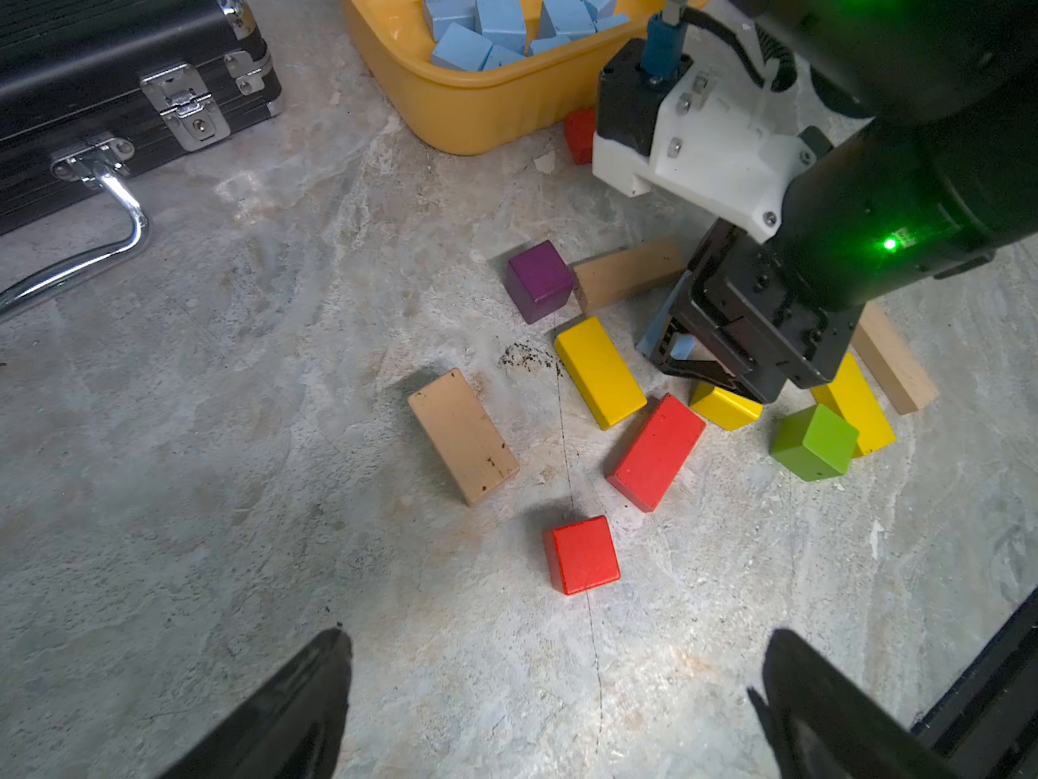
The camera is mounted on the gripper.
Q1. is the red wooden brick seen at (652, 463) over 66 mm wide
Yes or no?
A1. No.

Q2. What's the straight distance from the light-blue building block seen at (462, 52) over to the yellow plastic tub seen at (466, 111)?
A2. The segment joining the light-blue building block seen at (462, 52) and the yellow plastic tub seen at (466, 111) has a length of 57 mm.

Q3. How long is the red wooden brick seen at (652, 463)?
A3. The estimated length of the red wooden brick seen at (652, 463) is 62 mm.

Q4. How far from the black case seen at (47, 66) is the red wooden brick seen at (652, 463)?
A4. The distance separating the red wooden brick seen at (652, 463) and the black case seen at (47, 66) is roughly 332 mm.

